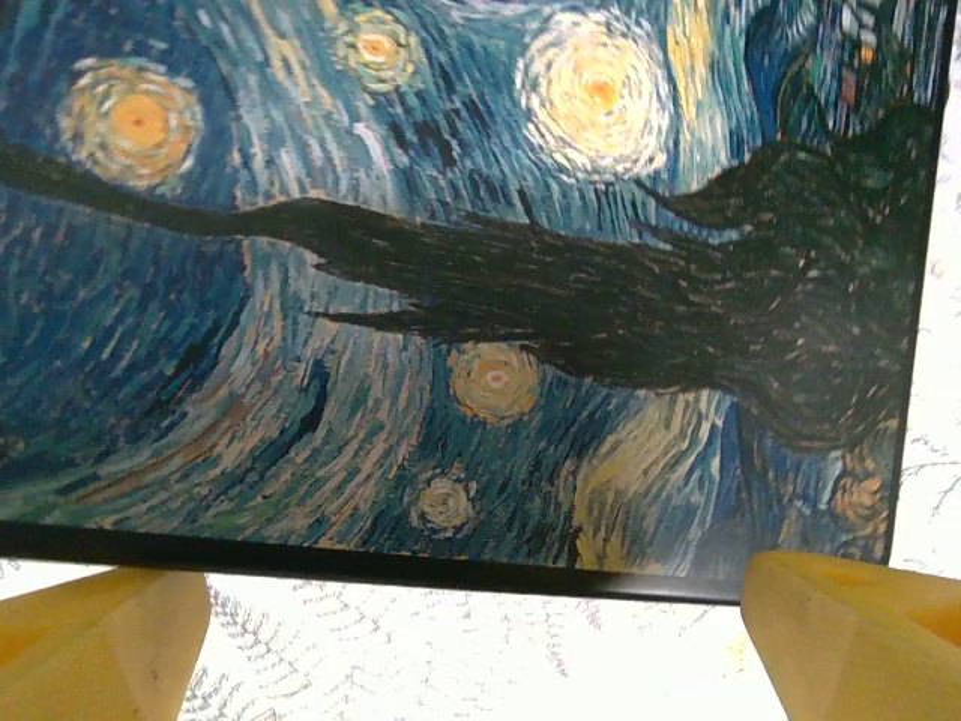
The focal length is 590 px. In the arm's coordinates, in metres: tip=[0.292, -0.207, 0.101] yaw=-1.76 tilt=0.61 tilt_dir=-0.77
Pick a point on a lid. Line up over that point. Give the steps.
Lid: at (451, 301)
Going straight down, the gripper lands at: (493, 572)
Gap right in the picture: about -0.006 m
Gap up in the picture: about 0.044 m
Picture right, in the arm's axes = (cos(yaw), sin(yaw)) = (cos(-1.76), sin(-1.76)) = (-0.188, -0.982)
Picture up, in the arm's axes = (-sin(yaw), cos(yaw)) = (0.982, -0.188)
Move = gap right * picture right + gap up * picture up = -0.006 * (-0.188, -0.982) + 0.044 * (0.982, -0.188) = (0.044, -0.002) m
New position = tip + move = (0.292, -0.207) + (0.044, -0.002) = (0.336, -0.209) m
Length of the move = sqrt(0.044^2 + (-0.002)^2) = 0.044 m
Lined up already (within 0.02 m)? 0.044 >= 0.02, so no
